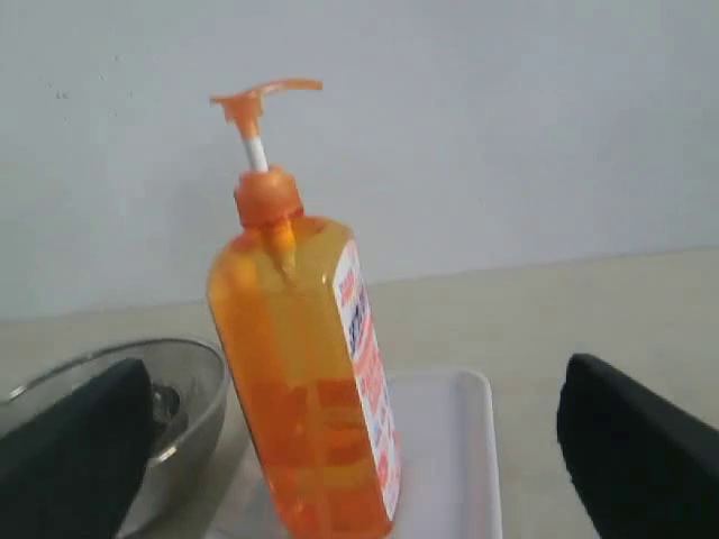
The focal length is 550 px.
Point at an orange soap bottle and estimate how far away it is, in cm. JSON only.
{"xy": [309, 359], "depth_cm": 31.3}
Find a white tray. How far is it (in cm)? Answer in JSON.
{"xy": [449, 450], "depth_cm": 42.5}
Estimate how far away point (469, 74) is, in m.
0.603
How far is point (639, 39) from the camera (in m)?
0.565
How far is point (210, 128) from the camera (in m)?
0.678
